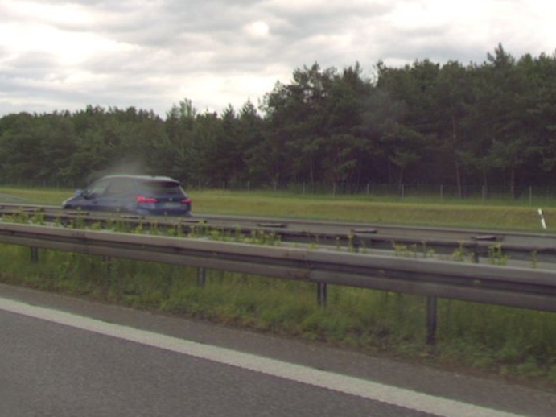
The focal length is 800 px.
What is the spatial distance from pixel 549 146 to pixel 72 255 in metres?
44.8

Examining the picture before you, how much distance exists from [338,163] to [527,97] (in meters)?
16.7

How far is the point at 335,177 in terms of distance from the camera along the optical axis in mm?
66245

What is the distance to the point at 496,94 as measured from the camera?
177 feet

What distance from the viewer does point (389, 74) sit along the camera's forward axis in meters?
64.7

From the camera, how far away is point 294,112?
2755 inches

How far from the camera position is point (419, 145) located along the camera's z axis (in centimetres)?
5802

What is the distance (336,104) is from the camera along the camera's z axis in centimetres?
6662

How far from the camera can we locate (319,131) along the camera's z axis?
227 feet

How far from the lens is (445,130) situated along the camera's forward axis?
61.1 meters

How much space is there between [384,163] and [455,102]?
776 cm

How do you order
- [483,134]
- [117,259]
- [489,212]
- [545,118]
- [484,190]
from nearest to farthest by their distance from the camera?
[117,259]
[489,212]
[545,118]
[483,134]
[484,190]

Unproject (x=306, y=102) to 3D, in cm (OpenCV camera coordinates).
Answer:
(278, -962, 7409)

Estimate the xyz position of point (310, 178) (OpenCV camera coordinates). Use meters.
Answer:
(3.05, -2.73, 72.18)

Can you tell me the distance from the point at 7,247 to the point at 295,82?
58875mm

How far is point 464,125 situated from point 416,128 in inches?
162

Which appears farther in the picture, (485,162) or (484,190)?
(484,190)

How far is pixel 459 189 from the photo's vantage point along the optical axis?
60.2 m

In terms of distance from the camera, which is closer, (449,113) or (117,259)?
(117,259)

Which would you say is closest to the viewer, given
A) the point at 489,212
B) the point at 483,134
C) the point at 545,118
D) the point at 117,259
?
the point at 117,259

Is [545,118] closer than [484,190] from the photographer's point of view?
Yes

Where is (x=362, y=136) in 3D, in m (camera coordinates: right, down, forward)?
(7.40, -6.07, 68.39)

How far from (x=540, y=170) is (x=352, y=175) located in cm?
1646
